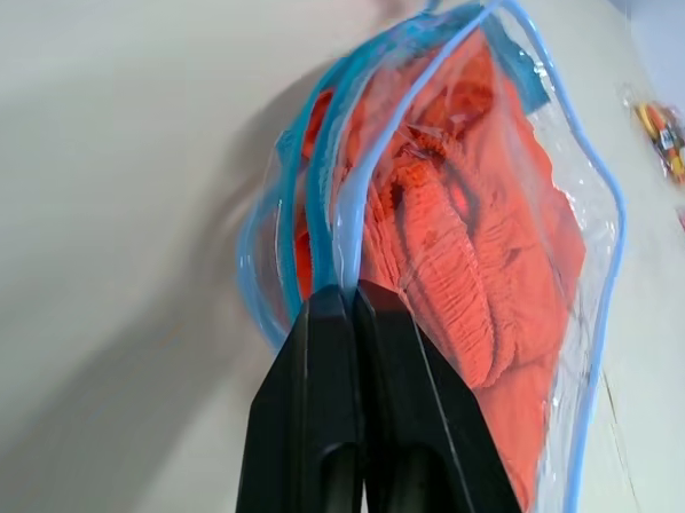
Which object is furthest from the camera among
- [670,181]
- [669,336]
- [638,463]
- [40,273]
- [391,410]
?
[670,181]

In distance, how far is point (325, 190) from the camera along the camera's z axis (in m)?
0.109

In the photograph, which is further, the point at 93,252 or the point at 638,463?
the point at 638,463

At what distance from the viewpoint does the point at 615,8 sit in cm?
81.4

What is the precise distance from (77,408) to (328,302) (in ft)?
0.283

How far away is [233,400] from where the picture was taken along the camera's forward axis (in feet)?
0.472

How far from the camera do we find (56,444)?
0.374ft

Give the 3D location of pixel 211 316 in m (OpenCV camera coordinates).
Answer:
(-0.045, 0.021, 0.152)

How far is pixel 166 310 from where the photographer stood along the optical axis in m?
0.144

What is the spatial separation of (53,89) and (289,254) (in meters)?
0.107

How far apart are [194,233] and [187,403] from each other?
5.9 cm

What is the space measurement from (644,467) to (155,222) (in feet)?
1.009

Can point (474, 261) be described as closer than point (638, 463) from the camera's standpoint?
Yes

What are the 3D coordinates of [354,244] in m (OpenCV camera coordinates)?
(0.003, -0.003, 0.099)

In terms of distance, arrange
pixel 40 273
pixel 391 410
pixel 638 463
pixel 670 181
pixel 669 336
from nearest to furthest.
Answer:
pixel 391 410 → pixel 40 273 → pixel 638 463 → pixel 669 336 → pixel 670 181

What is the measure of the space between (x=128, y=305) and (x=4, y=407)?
41mm

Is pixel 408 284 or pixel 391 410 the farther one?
pixel 408 284

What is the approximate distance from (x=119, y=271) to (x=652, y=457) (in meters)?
0.324

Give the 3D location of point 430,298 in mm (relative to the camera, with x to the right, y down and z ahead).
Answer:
(27, 13, 143)

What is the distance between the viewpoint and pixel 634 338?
0.330 m

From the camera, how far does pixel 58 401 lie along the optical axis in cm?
11.8

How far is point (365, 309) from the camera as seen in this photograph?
8.0cm

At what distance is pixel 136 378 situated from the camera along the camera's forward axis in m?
0.131
